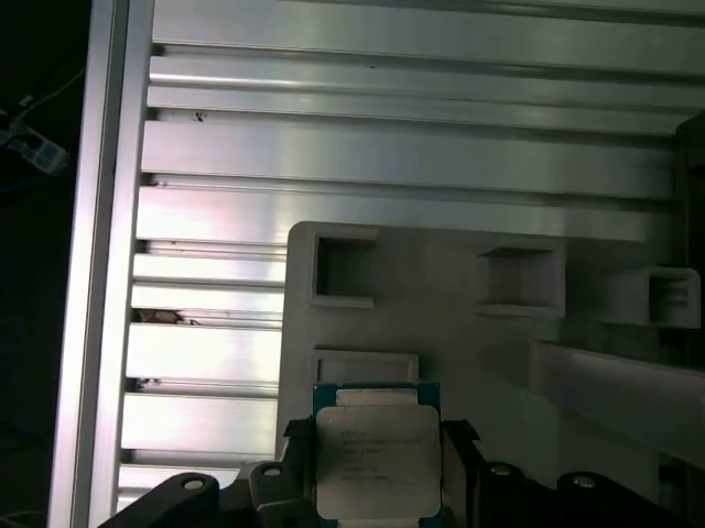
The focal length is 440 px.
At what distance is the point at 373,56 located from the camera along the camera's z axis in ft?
0.858

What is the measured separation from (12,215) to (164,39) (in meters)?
1.060

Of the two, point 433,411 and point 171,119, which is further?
point 171,119

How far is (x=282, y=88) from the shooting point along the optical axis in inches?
10.19

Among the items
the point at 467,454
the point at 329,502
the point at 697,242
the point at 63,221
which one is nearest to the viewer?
the point at 467,454

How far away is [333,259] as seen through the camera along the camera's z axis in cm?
24.6

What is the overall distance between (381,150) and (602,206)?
5.40 inches

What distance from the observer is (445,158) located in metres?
0.258

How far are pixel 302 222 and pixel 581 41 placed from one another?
8.07 inches

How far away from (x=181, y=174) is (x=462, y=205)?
0.544 feet

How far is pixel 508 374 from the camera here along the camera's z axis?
245mm

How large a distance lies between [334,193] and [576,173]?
146mm

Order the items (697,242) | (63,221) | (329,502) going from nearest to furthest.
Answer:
(329,502)
(697,242)
(63,221)

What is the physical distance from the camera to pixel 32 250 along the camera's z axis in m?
1.045

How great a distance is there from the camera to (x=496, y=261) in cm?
24.8

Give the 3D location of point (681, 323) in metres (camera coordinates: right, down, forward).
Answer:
(0.166, 0.028, 0.218)

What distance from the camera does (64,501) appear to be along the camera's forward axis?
9.39 inches

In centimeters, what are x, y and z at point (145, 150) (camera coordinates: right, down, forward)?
(-12.1, -7.0, 25.4)

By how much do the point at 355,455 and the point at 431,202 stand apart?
15.8 centimetres

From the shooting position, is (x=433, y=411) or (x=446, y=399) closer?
(x=433, y=411)

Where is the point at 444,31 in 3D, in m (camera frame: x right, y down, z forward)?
(0.056, -0.145, 0.264)

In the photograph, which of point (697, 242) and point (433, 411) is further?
point (697, 242)

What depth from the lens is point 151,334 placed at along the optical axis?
24.7 cm
